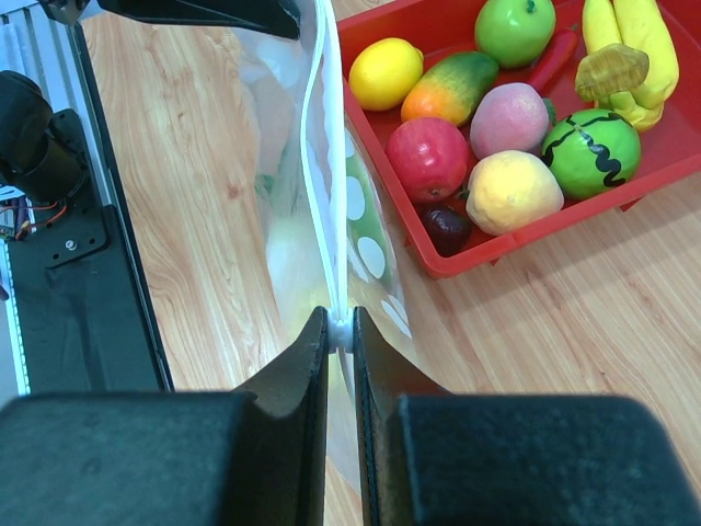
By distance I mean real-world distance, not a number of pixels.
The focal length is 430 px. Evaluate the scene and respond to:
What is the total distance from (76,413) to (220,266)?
420mm

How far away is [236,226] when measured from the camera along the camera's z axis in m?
0.45

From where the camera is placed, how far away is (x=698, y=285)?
395mm

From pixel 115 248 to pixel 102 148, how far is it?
0.446ft

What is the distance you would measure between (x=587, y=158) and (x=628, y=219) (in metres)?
0.11

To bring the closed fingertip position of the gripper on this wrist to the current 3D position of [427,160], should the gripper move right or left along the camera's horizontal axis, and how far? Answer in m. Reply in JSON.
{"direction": "right", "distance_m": 0.074}

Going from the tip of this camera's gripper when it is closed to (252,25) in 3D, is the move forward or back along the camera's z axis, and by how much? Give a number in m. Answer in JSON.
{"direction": "forward", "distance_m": 0.048}

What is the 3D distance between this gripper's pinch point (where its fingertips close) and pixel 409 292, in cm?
27.3

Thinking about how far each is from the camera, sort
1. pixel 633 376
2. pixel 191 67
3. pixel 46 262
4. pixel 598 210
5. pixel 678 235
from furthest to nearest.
1. pixel 191 67
2. pixel 46 262
3. pixel 678 235
4. pixel 633 376
5. pixel 598 210

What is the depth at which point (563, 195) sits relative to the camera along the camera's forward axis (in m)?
0.40

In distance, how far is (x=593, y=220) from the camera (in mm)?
425

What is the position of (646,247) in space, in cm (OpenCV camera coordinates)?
(29.6, -1.4, 41.2)

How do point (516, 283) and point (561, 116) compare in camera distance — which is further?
point (561, 116)

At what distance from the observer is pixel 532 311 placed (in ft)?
1.31

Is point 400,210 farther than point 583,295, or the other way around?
point 583,295

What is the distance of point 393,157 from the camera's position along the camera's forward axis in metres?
0.39

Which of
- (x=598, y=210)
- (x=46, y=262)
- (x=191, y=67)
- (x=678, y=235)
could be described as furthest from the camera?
(x=191, y=67)

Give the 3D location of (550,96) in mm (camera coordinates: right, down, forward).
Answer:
(229, -184, 470)

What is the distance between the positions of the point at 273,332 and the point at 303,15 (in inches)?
11.47

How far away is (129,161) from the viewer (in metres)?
0.49

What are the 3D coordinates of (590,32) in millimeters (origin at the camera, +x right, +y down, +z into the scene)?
(264, -247, 452)

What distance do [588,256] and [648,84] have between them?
0.16 metres

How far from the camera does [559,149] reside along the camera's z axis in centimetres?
37.7

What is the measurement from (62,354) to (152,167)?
8.68 inches

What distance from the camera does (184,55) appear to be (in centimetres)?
54.1

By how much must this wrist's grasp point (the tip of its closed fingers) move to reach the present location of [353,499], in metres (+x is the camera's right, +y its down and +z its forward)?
(0.007, 0.182, 0.209)

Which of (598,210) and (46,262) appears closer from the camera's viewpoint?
(598,210)
